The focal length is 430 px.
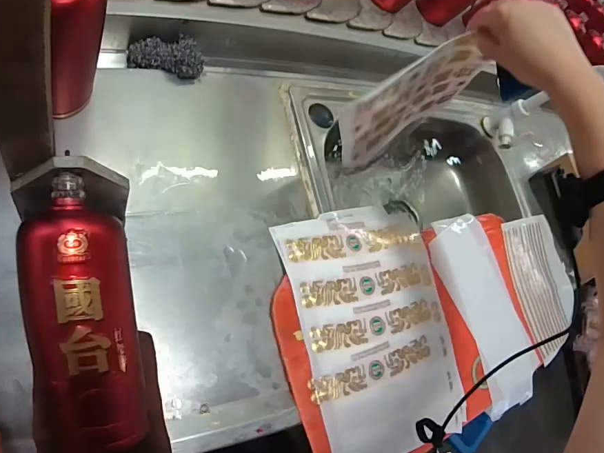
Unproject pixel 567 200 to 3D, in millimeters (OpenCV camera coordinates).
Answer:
(218, -18, 301)

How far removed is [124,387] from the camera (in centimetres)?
25.5

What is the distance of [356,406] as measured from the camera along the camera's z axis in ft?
1.404

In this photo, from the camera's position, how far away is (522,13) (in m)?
0.303

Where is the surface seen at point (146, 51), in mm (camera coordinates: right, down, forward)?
(-188, -203, 450)

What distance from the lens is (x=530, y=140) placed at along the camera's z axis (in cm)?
65.3

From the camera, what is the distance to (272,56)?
0.561 meters

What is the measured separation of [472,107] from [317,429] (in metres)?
0.627

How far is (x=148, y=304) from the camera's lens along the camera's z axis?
37.7 centimetres

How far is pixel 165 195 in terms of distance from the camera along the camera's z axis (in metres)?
0.420

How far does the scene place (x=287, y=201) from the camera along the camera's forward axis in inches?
19.15

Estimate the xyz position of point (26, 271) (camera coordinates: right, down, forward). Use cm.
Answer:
(-18.2, 3.3, 23.7)

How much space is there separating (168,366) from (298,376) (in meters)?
0.130

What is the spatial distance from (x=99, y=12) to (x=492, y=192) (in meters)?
0.707

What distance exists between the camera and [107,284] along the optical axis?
9.85 inches
